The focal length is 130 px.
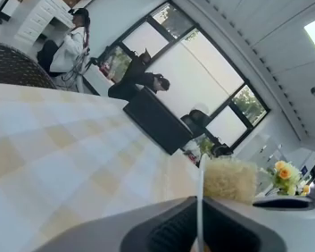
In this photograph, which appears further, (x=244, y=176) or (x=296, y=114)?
(x=296, y=114)

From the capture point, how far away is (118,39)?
271.3 centimetres

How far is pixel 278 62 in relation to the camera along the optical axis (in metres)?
1.635

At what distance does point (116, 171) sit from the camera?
0.180 meters

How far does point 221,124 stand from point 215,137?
11.88 inches

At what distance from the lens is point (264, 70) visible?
2.024 metres

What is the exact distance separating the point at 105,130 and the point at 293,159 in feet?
12.430

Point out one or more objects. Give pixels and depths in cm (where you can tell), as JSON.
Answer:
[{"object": "plate", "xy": [200, 199]}, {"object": "scrubber", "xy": [228, 174], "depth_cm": 10.1}]

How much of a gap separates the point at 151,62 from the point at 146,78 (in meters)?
1.064

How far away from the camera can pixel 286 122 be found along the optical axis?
6.957 feet

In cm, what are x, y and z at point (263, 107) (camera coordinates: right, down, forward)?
(234.2, -44.6, 239.6)

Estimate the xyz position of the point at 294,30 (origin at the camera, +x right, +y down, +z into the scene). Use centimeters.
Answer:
(173.7, -138.3, 99.0)

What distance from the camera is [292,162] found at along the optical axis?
2067mm

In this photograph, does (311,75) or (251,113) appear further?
(251,113)

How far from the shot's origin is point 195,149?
2.607 metres

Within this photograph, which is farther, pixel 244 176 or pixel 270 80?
pixel 270 80

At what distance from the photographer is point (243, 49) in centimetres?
206.4

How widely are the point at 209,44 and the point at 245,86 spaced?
4.019 feet
